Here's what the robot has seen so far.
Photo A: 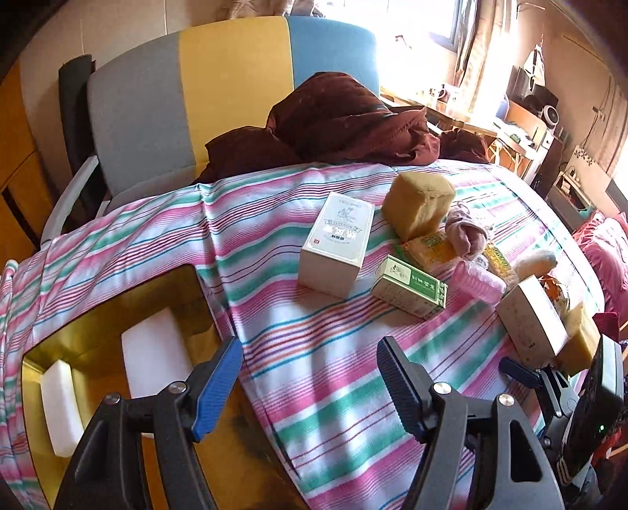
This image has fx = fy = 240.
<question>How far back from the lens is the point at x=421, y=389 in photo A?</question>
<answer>About 2.8 inches.</answer>
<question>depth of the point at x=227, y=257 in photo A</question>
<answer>About 10.0 inches.</answer>
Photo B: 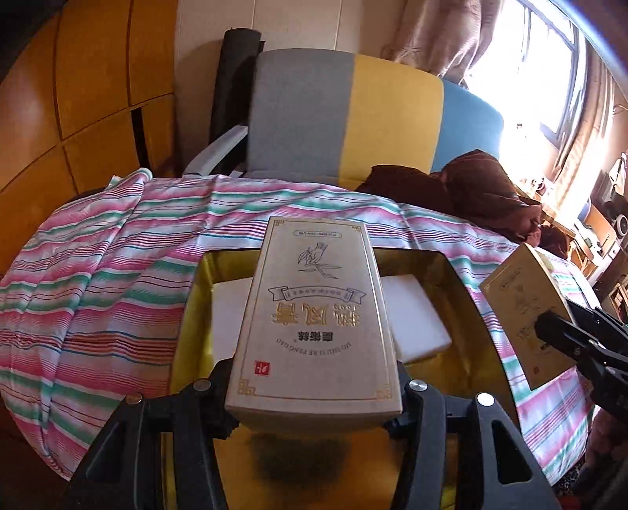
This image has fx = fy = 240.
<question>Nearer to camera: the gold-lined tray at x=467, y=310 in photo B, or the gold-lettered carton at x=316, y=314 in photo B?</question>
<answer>The gold-lettered carton.</answer>
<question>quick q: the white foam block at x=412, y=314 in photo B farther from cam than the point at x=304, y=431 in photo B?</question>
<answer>Yes.</answer>
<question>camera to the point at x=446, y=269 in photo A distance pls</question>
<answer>About 10.2 inches.</answer>
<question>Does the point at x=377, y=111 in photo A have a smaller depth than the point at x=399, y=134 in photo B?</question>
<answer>Yes.</answer>
